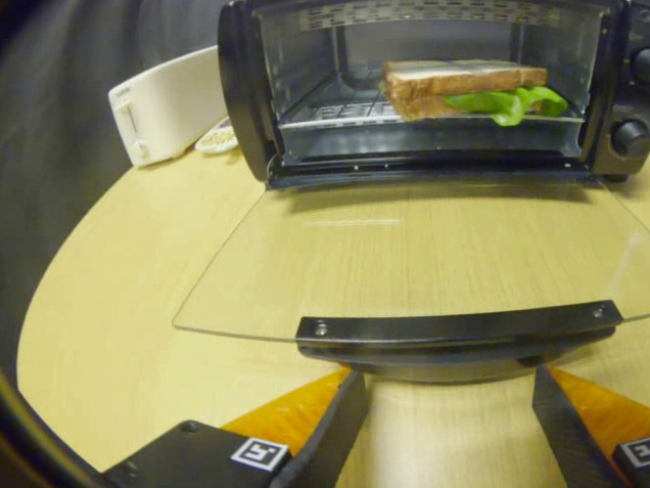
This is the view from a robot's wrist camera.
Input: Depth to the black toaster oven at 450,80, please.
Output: Looks like 0.176 m.
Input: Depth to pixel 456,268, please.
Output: Looks like 0.199 m.
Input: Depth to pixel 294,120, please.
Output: Looks like 0.275 m.
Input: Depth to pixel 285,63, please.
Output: Looks like 0.244 m.
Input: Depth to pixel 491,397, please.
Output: Looks like 0.132 m.
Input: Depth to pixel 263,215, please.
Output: Looks like 0.287 m.
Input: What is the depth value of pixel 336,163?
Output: I'd say 0.265 m.
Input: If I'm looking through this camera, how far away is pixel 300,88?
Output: Close to 0.281 m.
